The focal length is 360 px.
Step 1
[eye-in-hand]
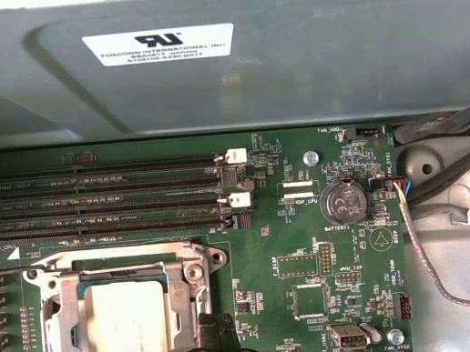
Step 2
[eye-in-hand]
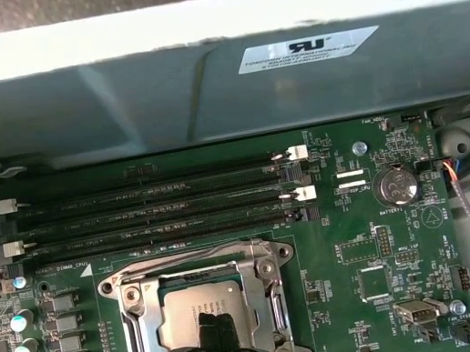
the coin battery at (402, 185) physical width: 0.02 m.
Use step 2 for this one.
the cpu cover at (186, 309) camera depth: 0.18 m.
